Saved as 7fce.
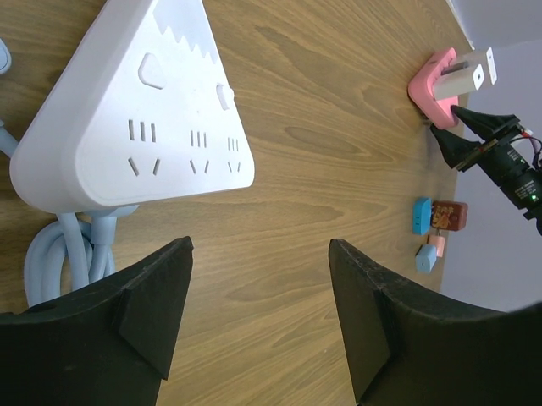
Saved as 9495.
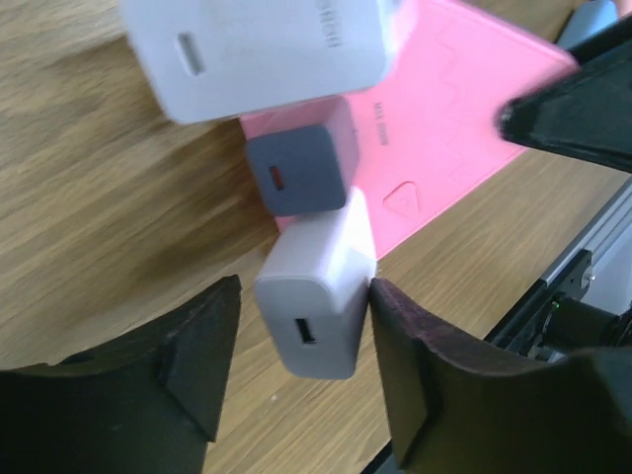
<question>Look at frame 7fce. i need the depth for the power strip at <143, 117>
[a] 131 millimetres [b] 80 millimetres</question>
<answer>a</answer>
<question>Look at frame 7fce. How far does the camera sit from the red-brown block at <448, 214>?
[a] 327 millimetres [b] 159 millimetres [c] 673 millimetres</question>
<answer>c</answer>
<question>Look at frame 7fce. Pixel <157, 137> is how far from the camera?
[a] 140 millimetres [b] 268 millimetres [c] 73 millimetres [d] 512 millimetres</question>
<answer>a</answer>
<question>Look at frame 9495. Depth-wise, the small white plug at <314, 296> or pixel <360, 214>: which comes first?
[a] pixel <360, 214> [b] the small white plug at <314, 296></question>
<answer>b</answer>
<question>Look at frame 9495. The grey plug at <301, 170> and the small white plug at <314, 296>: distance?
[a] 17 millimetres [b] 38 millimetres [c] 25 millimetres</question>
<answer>b</answer>
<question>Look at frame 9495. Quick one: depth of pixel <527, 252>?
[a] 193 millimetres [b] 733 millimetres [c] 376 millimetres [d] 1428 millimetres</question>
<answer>c</answer>
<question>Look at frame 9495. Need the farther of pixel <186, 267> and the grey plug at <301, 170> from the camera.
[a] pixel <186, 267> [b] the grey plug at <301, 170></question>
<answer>a</answer>
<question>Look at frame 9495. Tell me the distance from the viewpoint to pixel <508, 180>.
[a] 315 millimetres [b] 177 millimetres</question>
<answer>a</answer>
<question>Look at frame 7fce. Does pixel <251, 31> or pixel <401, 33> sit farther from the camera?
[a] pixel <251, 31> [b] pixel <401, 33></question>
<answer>b</answer>
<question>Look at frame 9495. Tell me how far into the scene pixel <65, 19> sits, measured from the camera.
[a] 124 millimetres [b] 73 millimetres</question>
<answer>a</answer>
